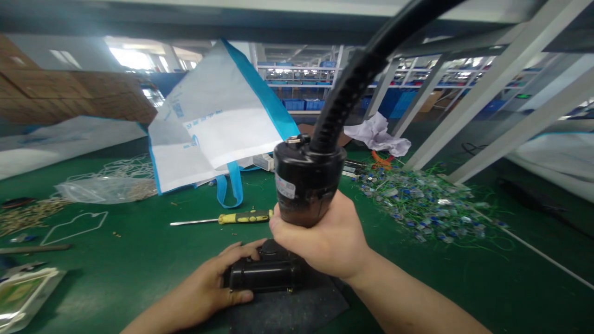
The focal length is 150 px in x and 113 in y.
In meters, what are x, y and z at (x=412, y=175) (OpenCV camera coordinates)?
(0.333, 0.030, 0.401)

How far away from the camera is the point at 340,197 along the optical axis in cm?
11.8

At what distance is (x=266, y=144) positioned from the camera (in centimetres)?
38.8

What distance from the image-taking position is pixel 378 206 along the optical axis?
14.67 inches

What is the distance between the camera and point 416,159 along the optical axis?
422 mm

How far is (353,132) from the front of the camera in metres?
0.626

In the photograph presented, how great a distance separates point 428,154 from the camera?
39.9cm

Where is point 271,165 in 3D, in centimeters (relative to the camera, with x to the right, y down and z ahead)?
(-6.2, -0.9, 47.3)

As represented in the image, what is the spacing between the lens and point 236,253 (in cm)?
19.7

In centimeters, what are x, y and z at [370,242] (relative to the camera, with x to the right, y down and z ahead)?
(16.2, 20.1, 29.6)

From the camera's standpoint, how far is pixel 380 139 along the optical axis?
0.677 meters

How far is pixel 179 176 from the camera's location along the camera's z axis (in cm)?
42.4

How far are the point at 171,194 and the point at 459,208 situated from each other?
2.362ft
